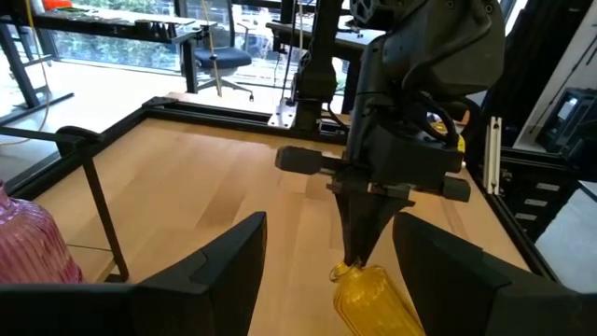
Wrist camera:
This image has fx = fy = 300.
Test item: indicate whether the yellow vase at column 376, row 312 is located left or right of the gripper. Right, I think.
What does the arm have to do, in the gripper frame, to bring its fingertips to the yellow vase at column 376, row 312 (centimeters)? Shift 5.5 centimeters to the right, 15.0 centimeters down and 10.8 centimeters forward.
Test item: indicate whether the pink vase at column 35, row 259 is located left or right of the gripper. Left, I think.
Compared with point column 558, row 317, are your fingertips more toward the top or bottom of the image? The fingertips are closer to the top edge than point column 558, row 317.
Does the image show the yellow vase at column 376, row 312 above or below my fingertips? The yellow vase at column 376, row 312 appears below the fingertips in the image.
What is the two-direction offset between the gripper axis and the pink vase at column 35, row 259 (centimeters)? To line the gripper up with the pink vase at column 35, row 259 in its own frame, it should move 21.2 centimeters to the left and 8.6 centimeters down.
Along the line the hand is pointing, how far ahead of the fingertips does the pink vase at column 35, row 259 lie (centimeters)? Looks like 9.3 centimeters.
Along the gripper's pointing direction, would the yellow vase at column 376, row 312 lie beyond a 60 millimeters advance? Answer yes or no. Yes
